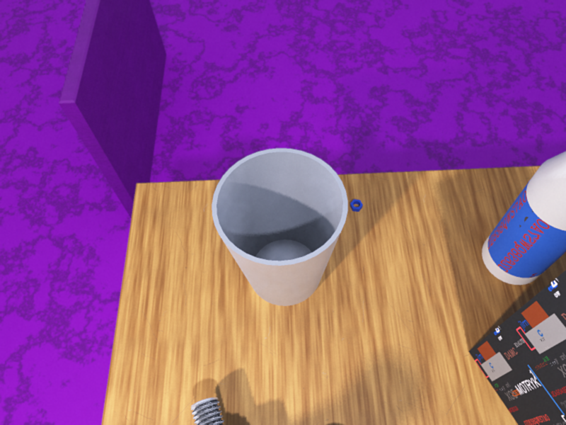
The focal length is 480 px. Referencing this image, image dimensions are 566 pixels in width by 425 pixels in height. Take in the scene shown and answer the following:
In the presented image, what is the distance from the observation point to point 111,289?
4.540ft

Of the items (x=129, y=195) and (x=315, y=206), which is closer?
(x=315, y=206)

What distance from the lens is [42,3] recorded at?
202.8cm

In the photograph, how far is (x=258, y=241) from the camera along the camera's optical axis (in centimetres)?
40.4

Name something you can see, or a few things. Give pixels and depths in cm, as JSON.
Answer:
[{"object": "cup", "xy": [281, 221], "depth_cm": 39.7}]

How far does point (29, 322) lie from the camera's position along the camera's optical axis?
1.34m

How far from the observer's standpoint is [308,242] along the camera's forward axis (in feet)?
1.33

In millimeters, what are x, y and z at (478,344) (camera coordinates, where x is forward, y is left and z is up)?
(349, -141, -95)

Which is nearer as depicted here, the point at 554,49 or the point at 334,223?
the point at 334,223

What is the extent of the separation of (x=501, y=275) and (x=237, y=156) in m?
1.27

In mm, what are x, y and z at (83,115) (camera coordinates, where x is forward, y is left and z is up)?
(1069, 441, 214)

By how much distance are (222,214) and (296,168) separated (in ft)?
0.20

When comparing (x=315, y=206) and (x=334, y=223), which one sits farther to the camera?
(x=315, y=206)

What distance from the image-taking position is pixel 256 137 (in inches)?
64.47

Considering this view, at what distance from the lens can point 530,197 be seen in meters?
0.32

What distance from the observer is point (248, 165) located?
33.3 cm

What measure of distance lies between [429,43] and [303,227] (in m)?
1.67

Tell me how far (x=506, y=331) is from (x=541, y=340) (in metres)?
0.03
